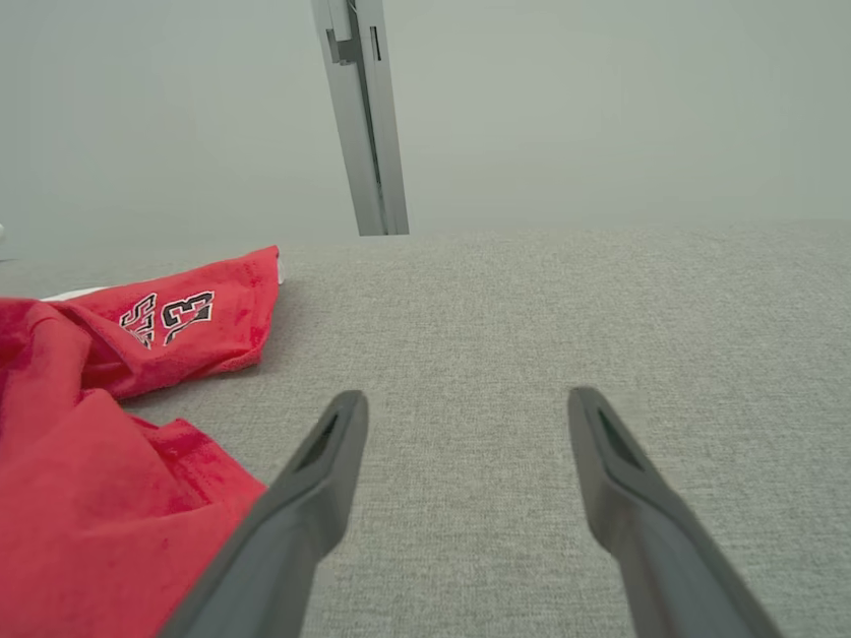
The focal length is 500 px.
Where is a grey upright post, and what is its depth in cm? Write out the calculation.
Location: (362, 113)
Endpoints: (335, 120), (395, 113)
Apparent size = √((395 − 335)² + (120 − 113)²) = 60 px
Actual size ≈ 7.9 cm
Depth = focal length × actual size ÷ apparent size = 500 × 7.9 ÷ 60 = 65.8 cm
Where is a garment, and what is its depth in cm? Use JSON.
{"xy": [33, 508], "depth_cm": 14.4}
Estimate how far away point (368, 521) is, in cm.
18.9
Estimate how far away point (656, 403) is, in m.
0.228
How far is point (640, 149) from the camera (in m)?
0.645
